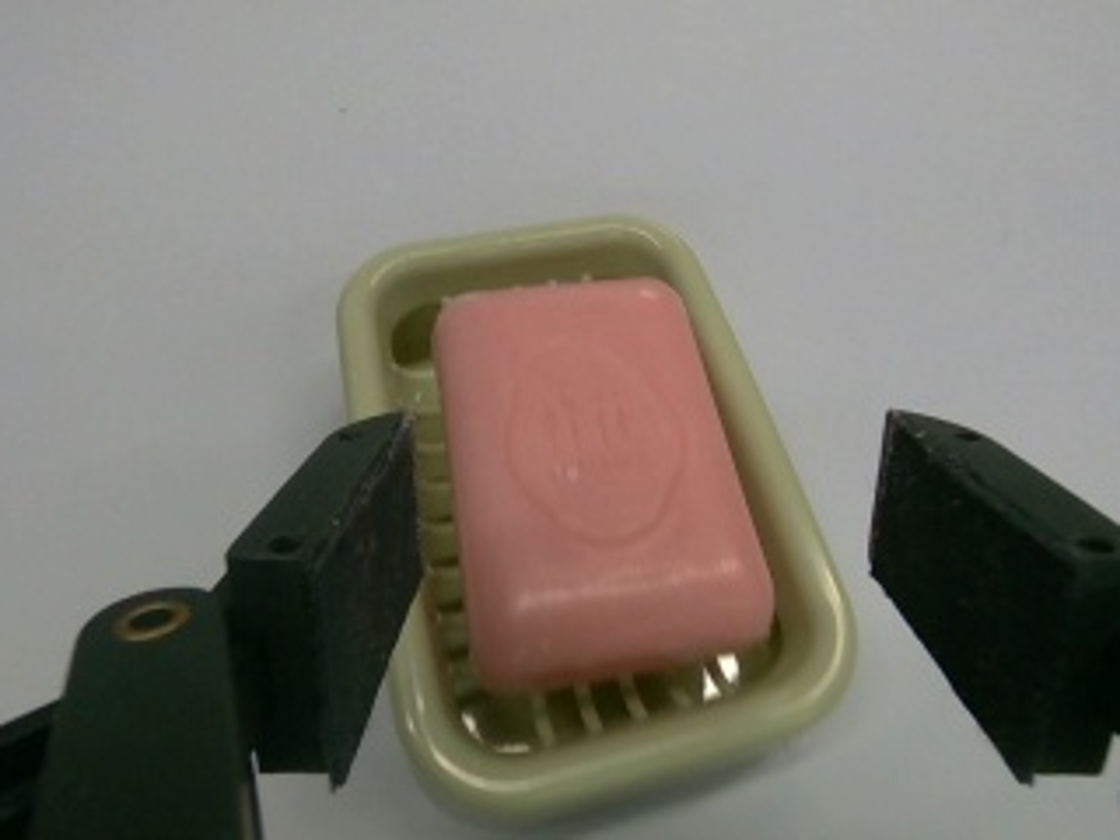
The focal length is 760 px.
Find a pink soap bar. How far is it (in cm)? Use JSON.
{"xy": [610, 554], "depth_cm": 12.8}
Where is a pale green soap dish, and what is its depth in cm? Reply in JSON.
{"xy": [533, 757], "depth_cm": 12.5}
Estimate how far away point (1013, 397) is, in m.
0.20
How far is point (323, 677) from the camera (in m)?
0.07
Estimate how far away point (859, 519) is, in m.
0.18
